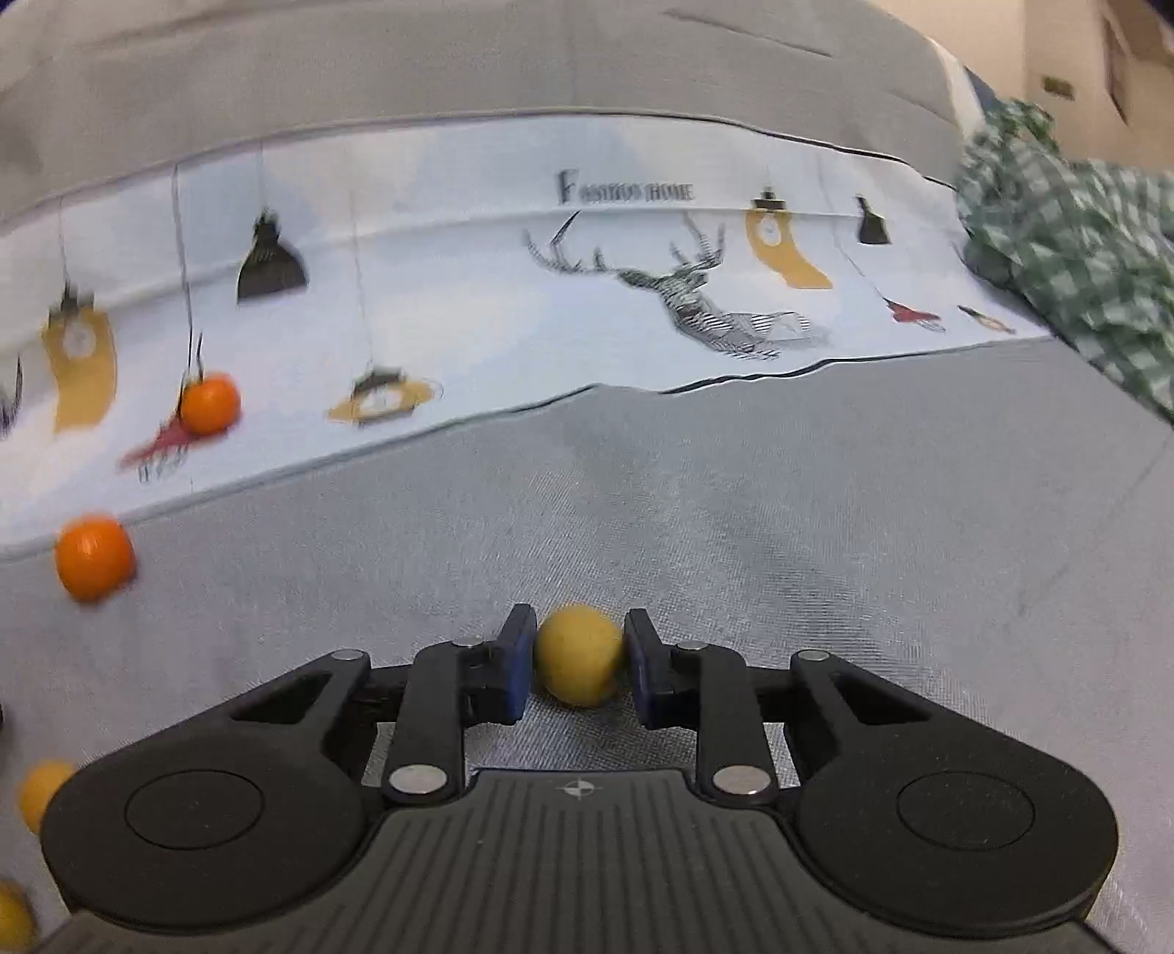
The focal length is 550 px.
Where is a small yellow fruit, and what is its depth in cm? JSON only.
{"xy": [580, 643], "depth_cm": 12.8}
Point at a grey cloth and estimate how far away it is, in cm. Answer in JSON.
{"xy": [955, 525], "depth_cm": 20.0}
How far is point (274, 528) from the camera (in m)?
0.200
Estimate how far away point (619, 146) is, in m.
0.404
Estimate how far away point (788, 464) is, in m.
0.236
